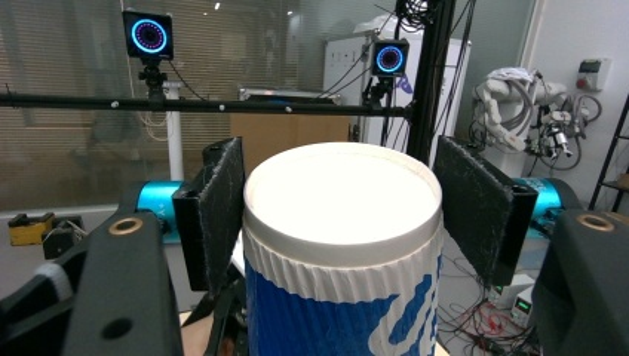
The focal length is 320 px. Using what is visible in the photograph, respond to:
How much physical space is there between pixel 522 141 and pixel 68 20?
10.563 ft

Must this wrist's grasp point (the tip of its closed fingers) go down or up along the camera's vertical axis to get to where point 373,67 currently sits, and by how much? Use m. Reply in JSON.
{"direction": "up", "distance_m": 0.412}

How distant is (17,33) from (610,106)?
165.39 inches

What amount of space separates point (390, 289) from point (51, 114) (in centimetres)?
275.0

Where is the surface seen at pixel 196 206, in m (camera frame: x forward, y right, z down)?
(0.070, -0.026, 0.006)

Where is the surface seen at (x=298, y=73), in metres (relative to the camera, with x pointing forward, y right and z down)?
(2.507, -0.122, -0.808)

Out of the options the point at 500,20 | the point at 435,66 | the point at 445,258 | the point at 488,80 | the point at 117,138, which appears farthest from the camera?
the point at 500,20

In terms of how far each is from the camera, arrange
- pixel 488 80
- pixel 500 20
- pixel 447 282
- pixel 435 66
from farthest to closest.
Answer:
pixel 500 20 → pixel 488 80 → pixel 447 282 → pixel 435 66

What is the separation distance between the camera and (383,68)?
119.1 centimetres

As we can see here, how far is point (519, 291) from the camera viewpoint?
5.352 ft

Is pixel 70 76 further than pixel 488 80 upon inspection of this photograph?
No

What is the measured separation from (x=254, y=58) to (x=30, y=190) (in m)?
1.827

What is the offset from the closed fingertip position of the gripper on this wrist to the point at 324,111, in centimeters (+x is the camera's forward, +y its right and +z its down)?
(120.8, 3.0, -27.4)

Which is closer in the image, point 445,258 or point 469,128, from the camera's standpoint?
point 445,258

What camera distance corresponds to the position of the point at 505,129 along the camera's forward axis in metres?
2.485

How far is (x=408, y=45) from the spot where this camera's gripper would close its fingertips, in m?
1.210

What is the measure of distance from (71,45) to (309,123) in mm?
1535

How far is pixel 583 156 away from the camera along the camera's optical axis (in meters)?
2.774

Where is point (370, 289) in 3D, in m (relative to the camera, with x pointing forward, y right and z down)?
(0.077, 0.013, 0.027)

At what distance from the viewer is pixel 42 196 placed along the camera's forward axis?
2.277 metres

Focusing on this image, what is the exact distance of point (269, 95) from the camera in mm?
2174

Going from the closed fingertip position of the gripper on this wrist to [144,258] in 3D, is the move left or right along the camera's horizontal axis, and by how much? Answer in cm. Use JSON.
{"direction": "left", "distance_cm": 4.1}

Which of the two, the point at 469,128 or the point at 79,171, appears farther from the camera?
the point at 469,128

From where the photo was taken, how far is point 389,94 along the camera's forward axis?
130.7 centimetres

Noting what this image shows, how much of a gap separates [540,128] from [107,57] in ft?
10.841

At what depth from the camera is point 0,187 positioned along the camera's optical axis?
217.1 centimetres

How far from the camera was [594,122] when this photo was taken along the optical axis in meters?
2.698
